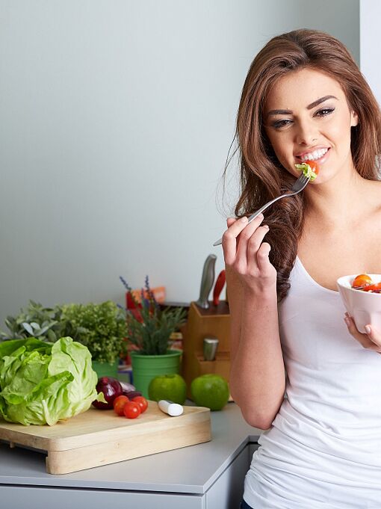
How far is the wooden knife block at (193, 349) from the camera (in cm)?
195.4
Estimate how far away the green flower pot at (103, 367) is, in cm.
197.5
